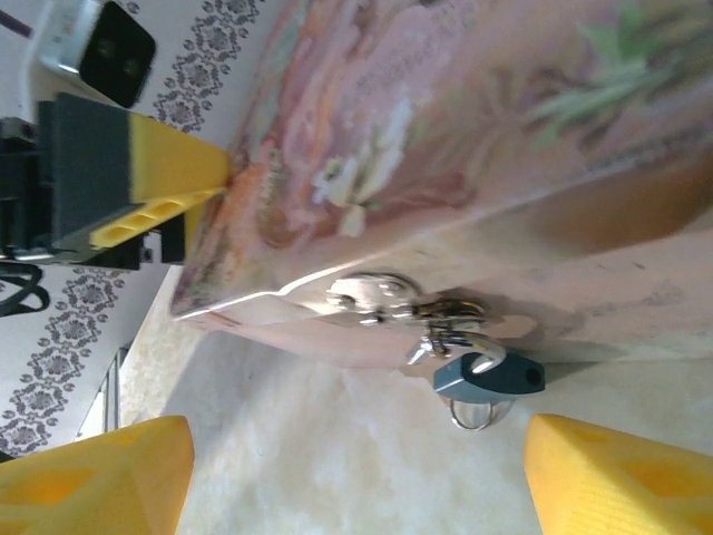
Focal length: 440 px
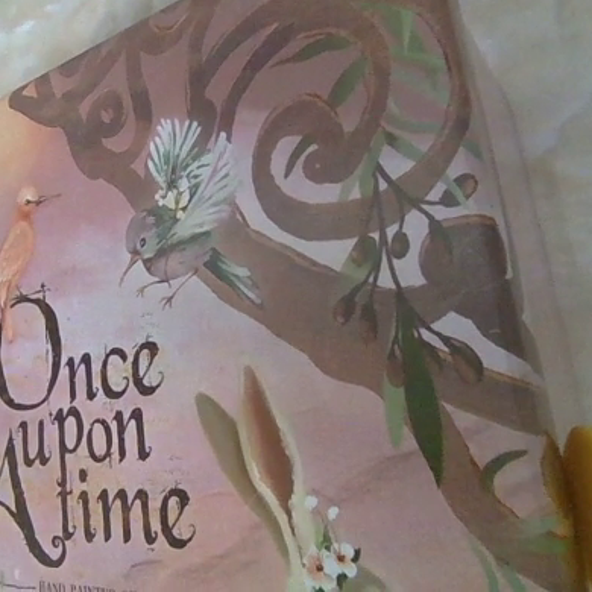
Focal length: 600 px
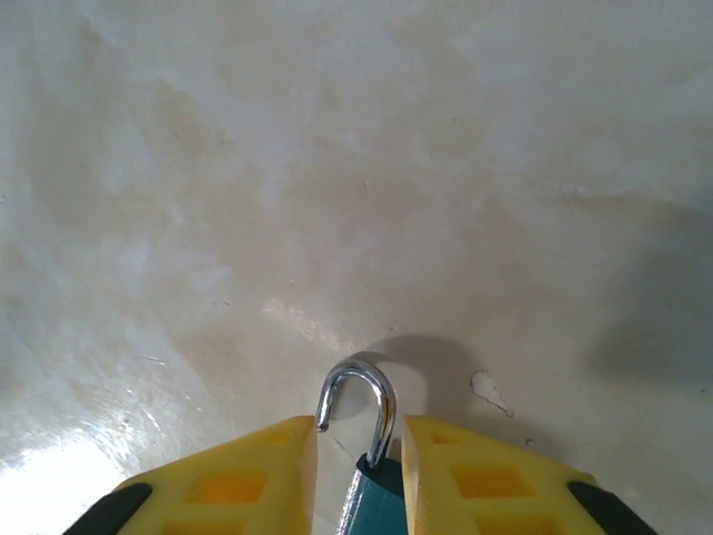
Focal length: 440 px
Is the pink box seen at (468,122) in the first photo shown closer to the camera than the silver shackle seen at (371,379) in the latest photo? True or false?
true
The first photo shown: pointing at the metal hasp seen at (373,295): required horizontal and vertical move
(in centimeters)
right 0.3 cm, up 2.9 cm
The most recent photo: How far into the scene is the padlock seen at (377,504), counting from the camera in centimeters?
~10.4 cm
